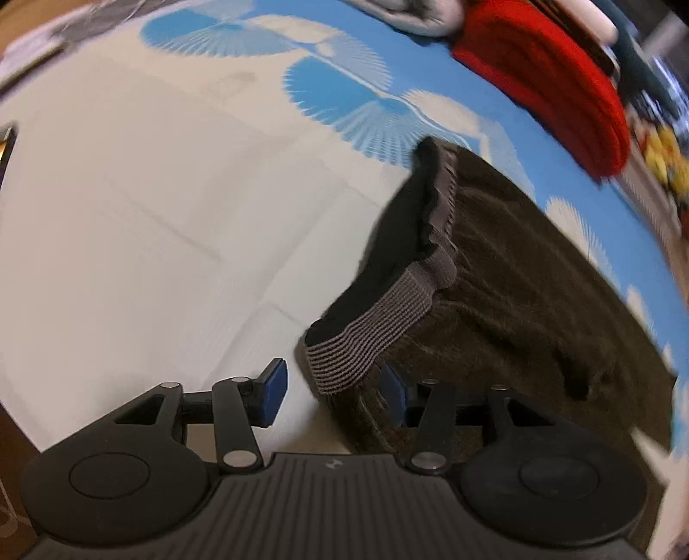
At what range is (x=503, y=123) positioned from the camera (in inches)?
20.19

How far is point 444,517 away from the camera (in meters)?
0.043

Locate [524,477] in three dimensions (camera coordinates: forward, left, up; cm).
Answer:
(4.8, -3.8, -3.9)

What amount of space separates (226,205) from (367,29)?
54.7 centimetres

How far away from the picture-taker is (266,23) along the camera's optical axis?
1.280 ft

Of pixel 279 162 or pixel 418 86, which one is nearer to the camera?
pixel 279 162

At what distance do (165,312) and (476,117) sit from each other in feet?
1.829

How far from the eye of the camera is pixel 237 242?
0.233 m

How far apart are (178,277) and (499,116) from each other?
2.100 feet

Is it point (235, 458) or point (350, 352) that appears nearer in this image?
point (235, 458)

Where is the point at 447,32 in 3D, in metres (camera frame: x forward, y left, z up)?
(0.549, -0.268, 0.609)

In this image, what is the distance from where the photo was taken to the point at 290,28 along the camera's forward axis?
40.3 cm

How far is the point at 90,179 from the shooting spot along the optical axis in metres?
0.206

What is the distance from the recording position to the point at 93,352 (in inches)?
6.60

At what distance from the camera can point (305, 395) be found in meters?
0.209

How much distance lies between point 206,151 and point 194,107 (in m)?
0.070

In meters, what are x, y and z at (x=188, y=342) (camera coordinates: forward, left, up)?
(0.194, 0.097, -0.036)

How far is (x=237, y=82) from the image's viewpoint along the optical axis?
1.002 ft

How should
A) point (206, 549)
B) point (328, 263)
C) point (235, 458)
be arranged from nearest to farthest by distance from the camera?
point (206, 549) < point (235, 458) < point (328, 263)

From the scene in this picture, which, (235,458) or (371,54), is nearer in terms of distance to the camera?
(235,458)

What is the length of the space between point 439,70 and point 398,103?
0.252 metres

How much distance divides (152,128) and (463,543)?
1.139ft

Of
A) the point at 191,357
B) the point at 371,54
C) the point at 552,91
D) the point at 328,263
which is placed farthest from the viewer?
the point at 552,91
